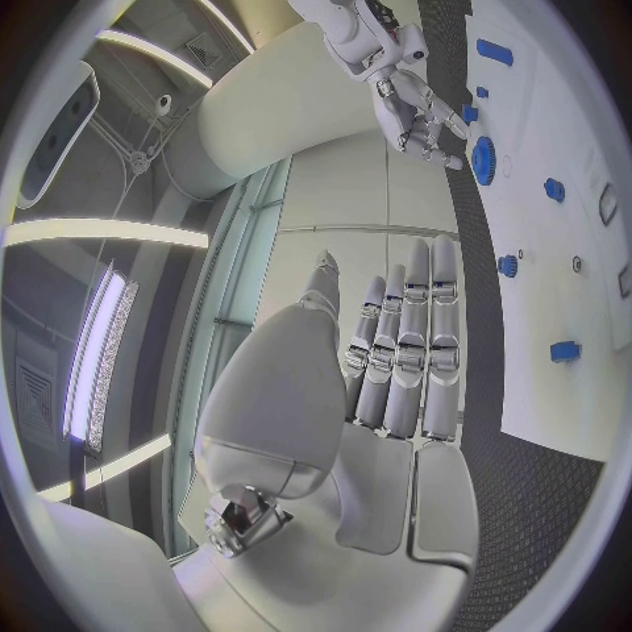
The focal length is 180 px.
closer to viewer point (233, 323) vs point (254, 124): Point (254, 124)
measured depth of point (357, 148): 1.35 metres
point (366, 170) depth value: 1.26 metres
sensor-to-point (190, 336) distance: 1.46 metres
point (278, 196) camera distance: 1.76 metres
